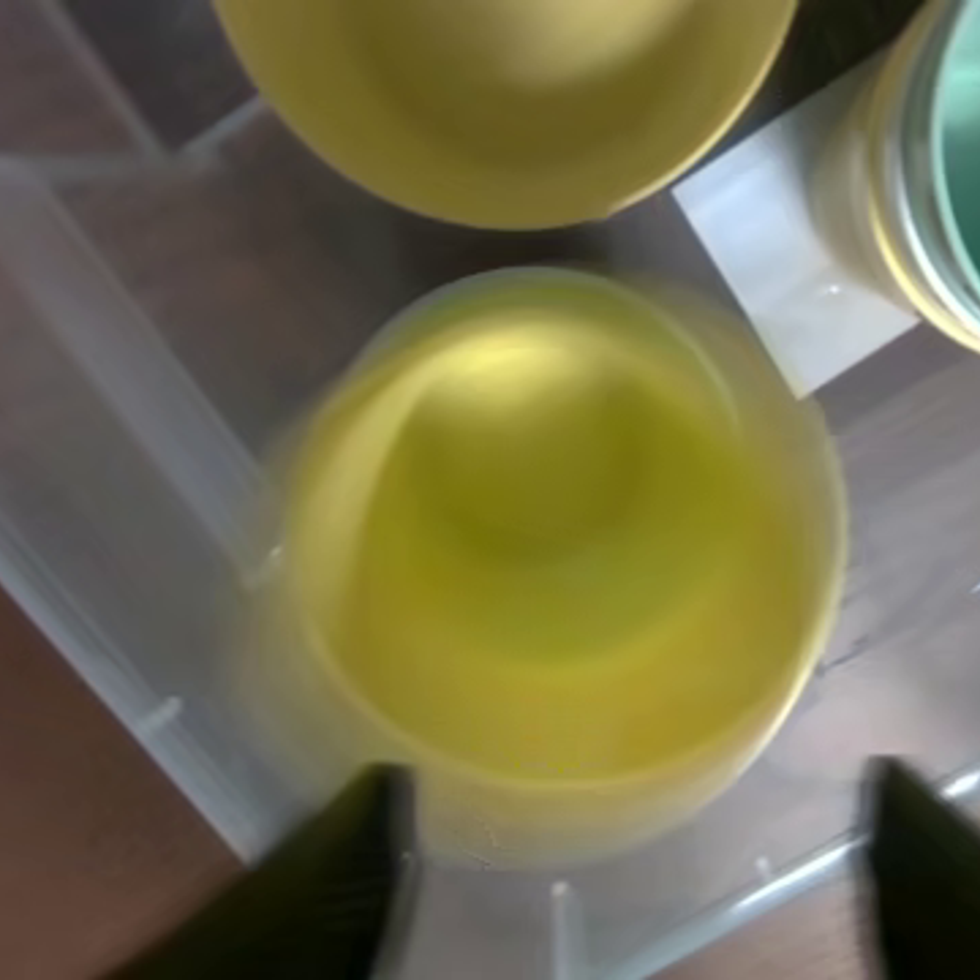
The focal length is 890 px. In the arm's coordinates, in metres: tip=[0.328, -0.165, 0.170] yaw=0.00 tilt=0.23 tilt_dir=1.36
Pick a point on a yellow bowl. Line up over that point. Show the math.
Yellow bowl: at (513, 112)
Where the gripper would land: (581, 464)
Error right in the image: about -0.018 m
Error up in the image: about 0.095 m
Image right, in the arm's axes = (cos(yaw), sin(yaw)) = (cos(0.00), sin(0.00)) = (1.000, 0.000)
Image up, in the arm's axes = (-sin(yaw), cos(yaw)) = (0.000, 1.000)
Move = error right * image right + error up * image up = -0.018 * (1.000, 0.000) + 0.095 * (0.000, 1.000) = (-0.018, 0.095) m
Target = tip + move = (0.328, -0.165) + (-0.018, 0.095) = (0.310, -0.070) m
Length of the move = sqrt((-0.018)^2 + 0.095^2) = 0.097 m
Lined up already (within 0.02 m)? 0.097 >= 0.02, so no
